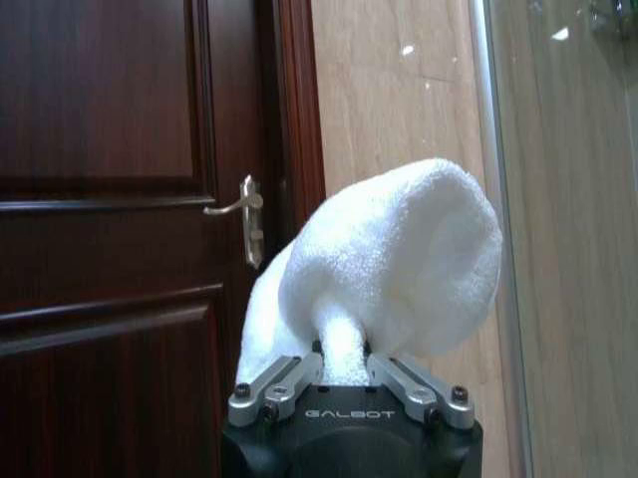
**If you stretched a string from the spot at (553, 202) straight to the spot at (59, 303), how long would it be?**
around 126.4 cm

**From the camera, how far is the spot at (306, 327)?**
around 19.8 cm

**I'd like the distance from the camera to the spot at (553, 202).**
around 100.9 cm

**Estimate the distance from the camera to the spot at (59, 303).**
around 55.9 cm

